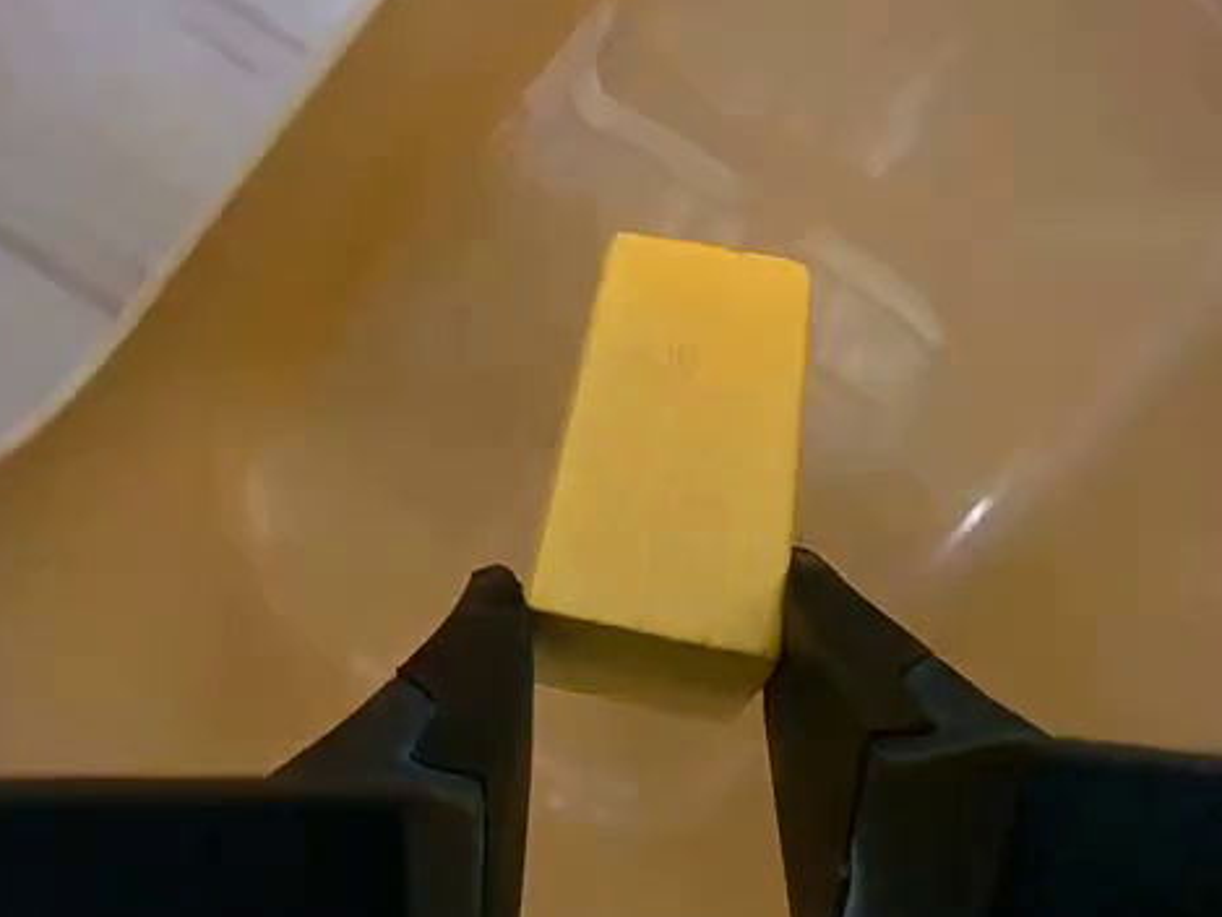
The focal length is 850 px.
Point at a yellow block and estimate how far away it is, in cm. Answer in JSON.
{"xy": [665, 535], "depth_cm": 9.9}
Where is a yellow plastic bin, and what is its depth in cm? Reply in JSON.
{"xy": [1038, 162], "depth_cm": 18.2}
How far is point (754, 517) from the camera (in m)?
0.100
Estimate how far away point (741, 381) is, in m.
0.109
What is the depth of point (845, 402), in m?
0.194
